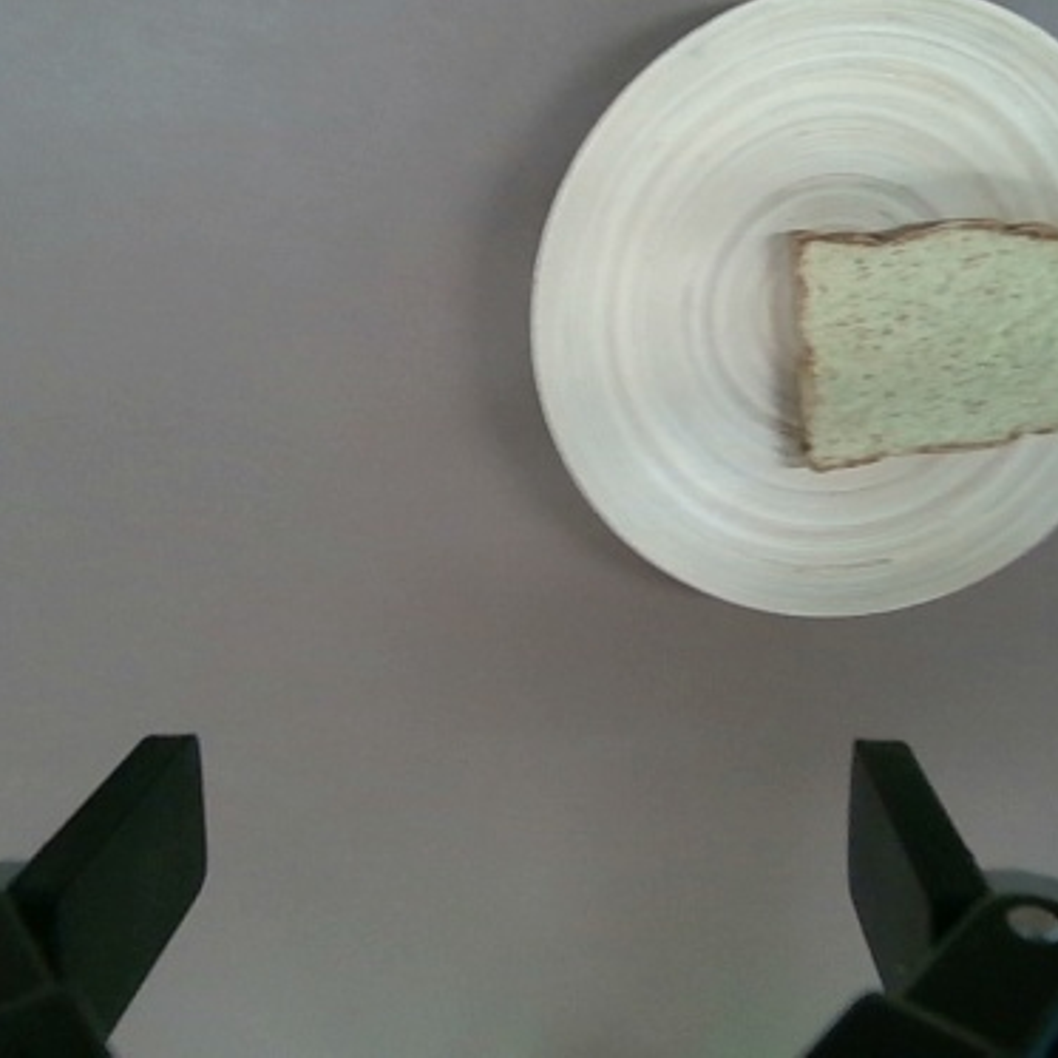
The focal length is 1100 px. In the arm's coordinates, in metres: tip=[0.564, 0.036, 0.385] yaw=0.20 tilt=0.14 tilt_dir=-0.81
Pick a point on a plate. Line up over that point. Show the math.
Plate: at (659, 304)
Where the gripper would land: (515, 353)
Gap right in the image ≈ 0.069 m
Gap up in the image ≈ 0.026 m
Image right, in the arm's axes = (cos(yaw), sin(yaw)) = (cos(0.20), sin(0.20)) = (0.980, 0.199)
Image up, in the arm's axes = (-sin(yaw), cos(yaw)) = (-0.199, 0.980)
Move = gap right × image right + gap up × image up = 0.069 × (0.980, 0.199) + 0.026 × (-0.199, 0.980) = (0.062, 0.039) m
Target = tip + move = (0.564, 0.036) + (0.062, 0.039) = (0.626, 0.075) m
Distance to move = √(0.062² + 0.039²) = 0.073 m
Lined up to begin with (within 0.02 m)? 0.073 ≥ 0.02, so no
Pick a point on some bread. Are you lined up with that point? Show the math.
Bread: at (943, 338)
Where the gripper would land: (515, 353)
Gap right in the image ≈ 0.204 m
Gap up in the image ≈ 0.007 m
Image right, in the arm's axes = (cos(yaw), sin(yaw)) = (cos(0.20), sin(0.20)) = (0.980, 0.199)
Image up, in the arm's axes = (-sin(yaw), cos(yaw)) = (-0.199, 0.980)
Move = gap right × image right + gap up × image up = 0.204 × (0.980, 0.199) + 0.007 × (-0.199, 0.980) = (0.199, 0.047) m
Target = tip + move = (0.564, 0.036) + (0.199, 0.047) = (0.763, 0.083) m
Distance to move = √(0.199² + 0.047²) = 0.204 m
Lined up (within 0.02 m)? 0.204 ≥ 0.02, so no
